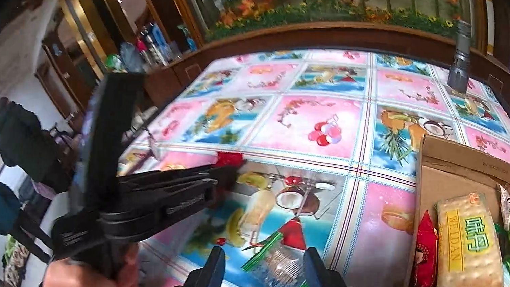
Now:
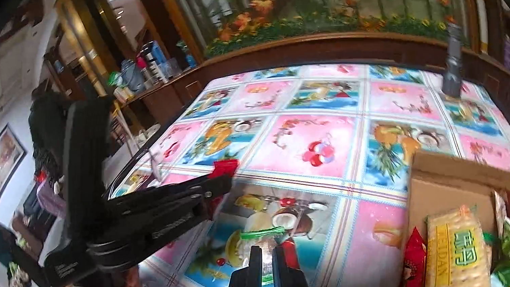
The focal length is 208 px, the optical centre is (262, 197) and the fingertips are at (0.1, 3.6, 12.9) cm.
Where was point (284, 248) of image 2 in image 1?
[290, 228]
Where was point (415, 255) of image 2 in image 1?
[426, 239]
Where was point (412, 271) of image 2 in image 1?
[424, 255]
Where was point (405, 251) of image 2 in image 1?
[416, 235]
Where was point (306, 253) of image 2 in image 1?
[313, 233]
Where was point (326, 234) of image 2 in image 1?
[334, 214]
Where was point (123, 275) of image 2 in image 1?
[122, 253]
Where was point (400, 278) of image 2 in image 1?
[412, 262]
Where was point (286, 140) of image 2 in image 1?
[291, 119]
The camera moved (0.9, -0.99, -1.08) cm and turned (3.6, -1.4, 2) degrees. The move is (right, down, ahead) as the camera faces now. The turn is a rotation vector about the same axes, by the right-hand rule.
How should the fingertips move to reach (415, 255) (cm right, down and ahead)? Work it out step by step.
Match in image 1: (426, 239)
Lens distortion: too large to triangulate
Estimated depth ~ 11.6 cm
Right of the camera ~ 11.0 cm
Down from the camera ~ 4.2 cm
Offset = (right, down, depth) - fingertips = (11.0, 4.2, 11.6) - (0.1, 3.6, 12.9) = (10.9, 0.6, -1.3) cm
If I closed now, would that point be between the fingertips? no
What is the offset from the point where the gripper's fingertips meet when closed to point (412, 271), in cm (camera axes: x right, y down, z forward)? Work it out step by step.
Match in image 1: (424, 255)
Lens distortion: too large to triangulate
Estimated depth ~ 11.0 cm
Right of the camera ~ 10.3 cm
Down from the camera ~ 5.1 cm
Offset = (right, down, depth) - fingertips = (10.3, 5.1, 11.0) - (0.1, 3.6, 12.9) = (10.2, 1.5, -1.9) cm
If I closed now, would that point be between the fingertips? no
